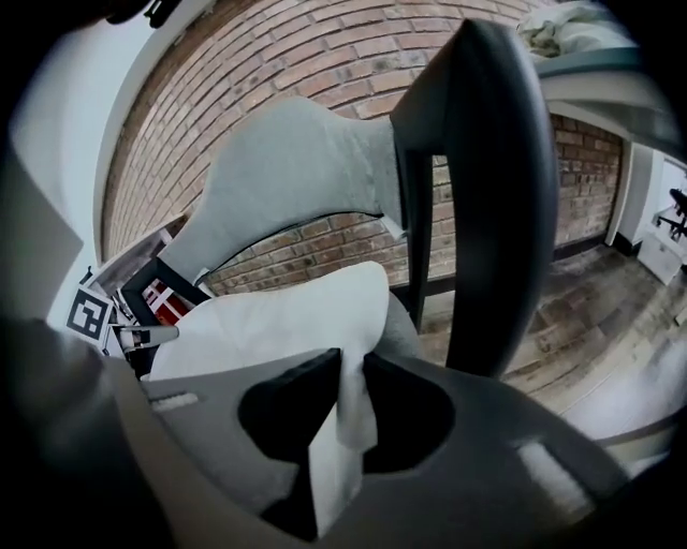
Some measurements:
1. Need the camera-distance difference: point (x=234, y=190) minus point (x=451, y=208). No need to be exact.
-17 centimetres
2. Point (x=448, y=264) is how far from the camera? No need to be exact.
60 centimetres
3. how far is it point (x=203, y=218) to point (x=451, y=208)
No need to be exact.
70 centimetres
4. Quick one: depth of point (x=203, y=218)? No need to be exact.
29 centimetres
